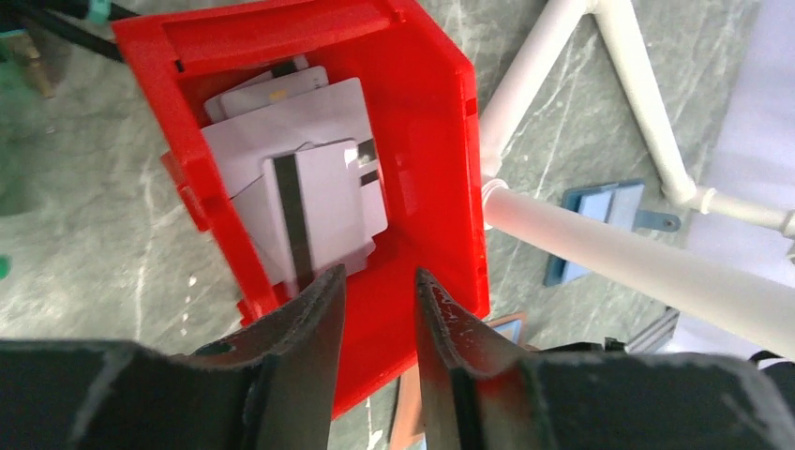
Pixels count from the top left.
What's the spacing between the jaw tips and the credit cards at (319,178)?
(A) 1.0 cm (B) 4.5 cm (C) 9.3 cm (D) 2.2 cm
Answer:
(C) 9.3 cm
